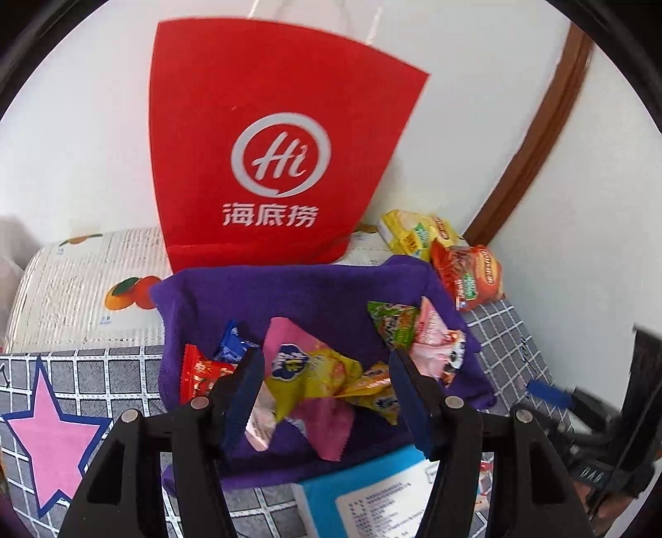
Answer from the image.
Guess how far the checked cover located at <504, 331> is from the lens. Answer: 38.2 centimetres
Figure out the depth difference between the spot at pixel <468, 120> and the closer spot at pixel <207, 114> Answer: 19.4 centimetres
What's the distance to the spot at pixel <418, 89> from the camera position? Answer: 16.5 centimetres
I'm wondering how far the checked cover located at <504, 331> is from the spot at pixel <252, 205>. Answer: 45.8 centimetres
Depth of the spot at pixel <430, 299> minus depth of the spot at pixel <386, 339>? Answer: 5.7 centimetres
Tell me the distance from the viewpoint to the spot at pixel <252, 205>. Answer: 22.5 centimetres
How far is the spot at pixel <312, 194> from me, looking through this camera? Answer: 23.5 centimetres
